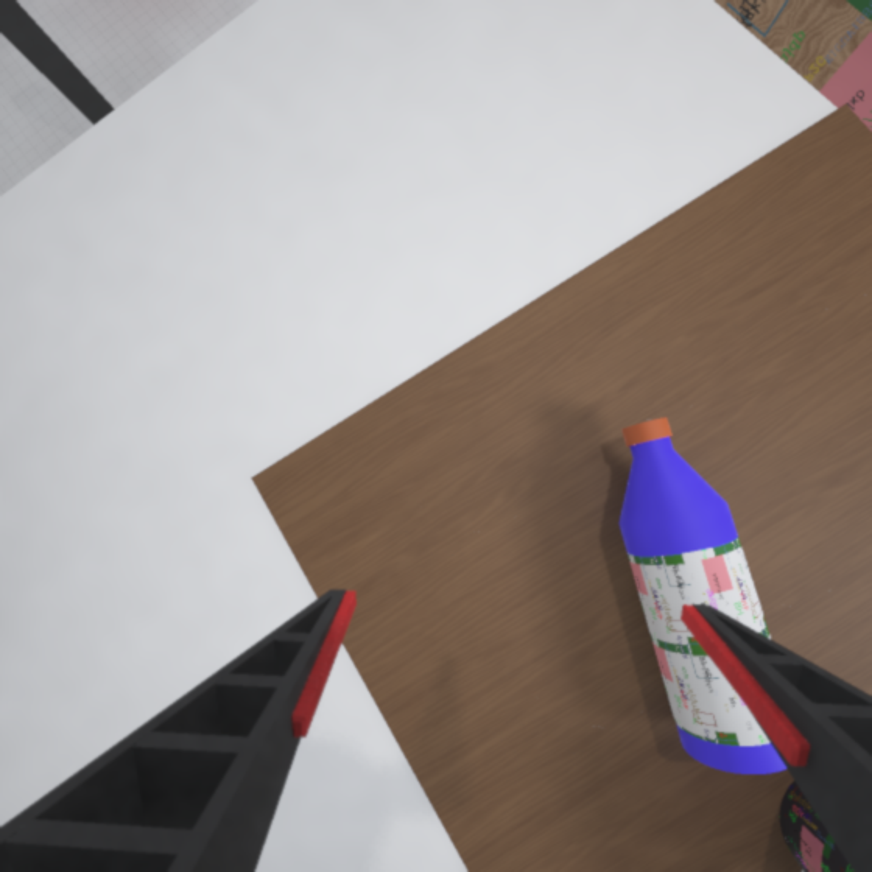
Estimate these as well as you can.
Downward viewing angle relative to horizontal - 81°
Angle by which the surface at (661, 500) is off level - 39°
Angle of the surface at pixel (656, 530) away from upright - 49°
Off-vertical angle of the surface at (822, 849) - 5°
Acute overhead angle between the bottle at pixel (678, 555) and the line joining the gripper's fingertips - 75°
